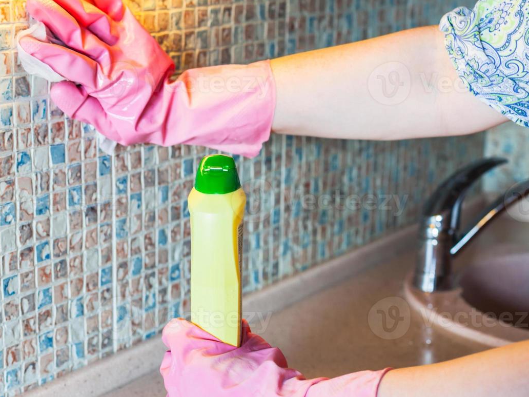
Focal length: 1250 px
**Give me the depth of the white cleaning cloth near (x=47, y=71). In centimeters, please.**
Somewhere near 125.1 centimeters.

